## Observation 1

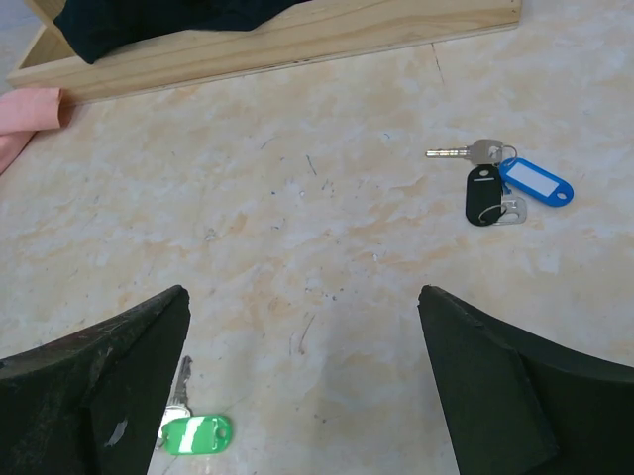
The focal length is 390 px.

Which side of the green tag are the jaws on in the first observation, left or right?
Right.
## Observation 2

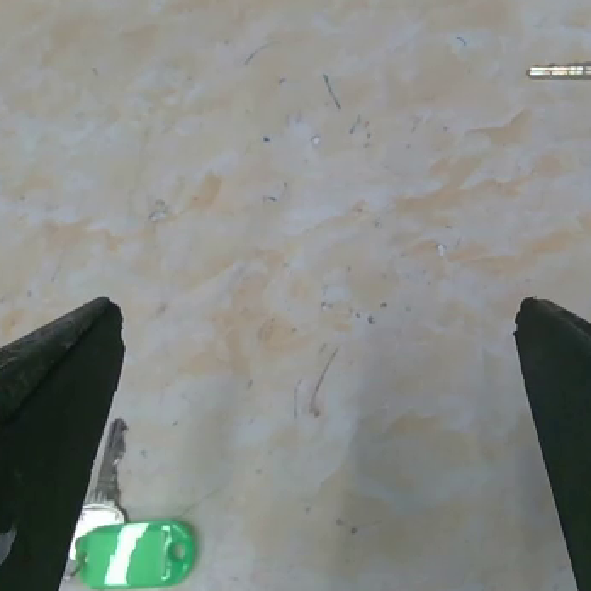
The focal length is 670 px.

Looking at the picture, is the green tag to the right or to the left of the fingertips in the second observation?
Left.
